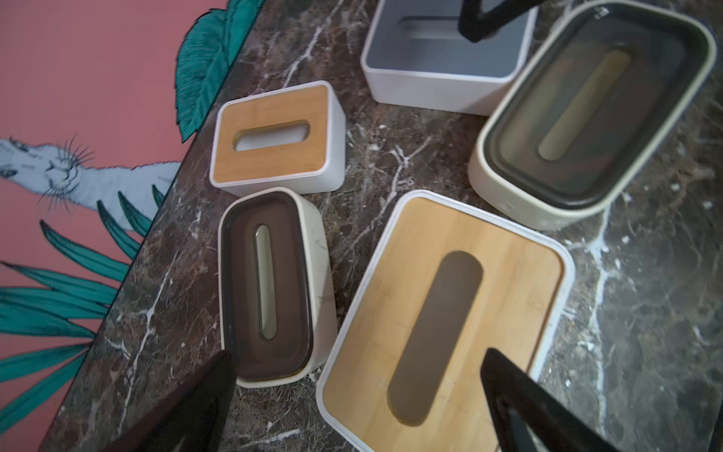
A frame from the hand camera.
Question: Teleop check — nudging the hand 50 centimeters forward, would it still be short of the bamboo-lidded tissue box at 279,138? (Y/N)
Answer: N

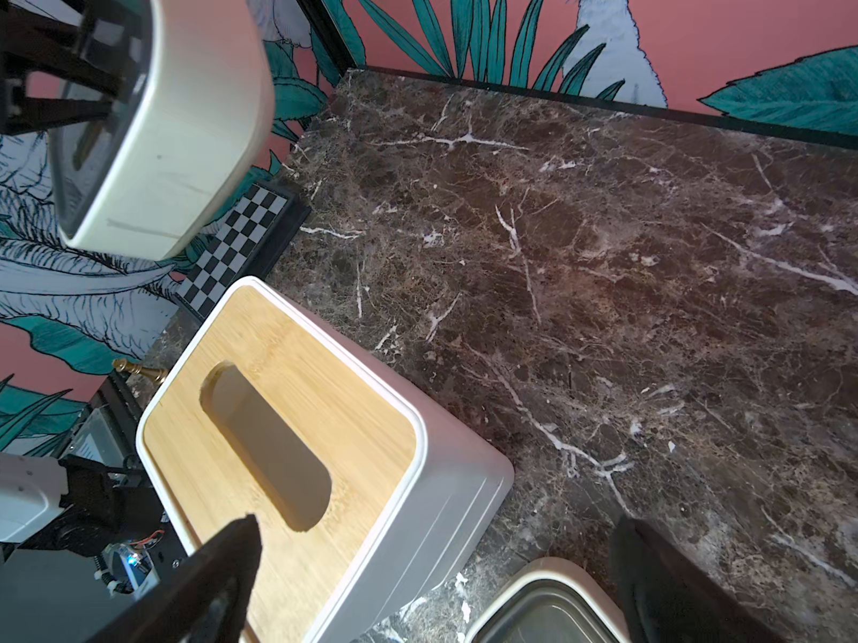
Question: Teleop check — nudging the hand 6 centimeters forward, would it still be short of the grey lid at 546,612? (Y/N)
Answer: Y

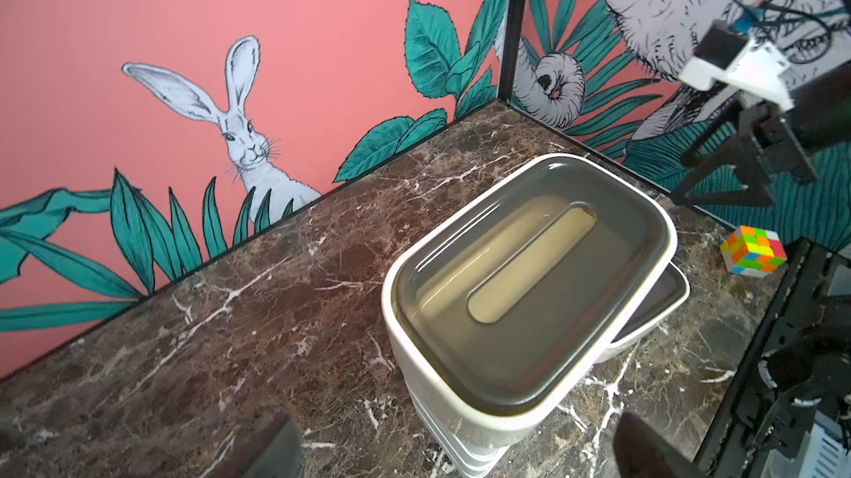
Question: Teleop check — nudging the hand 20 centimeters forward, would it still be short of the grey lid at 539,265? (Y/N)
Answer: N

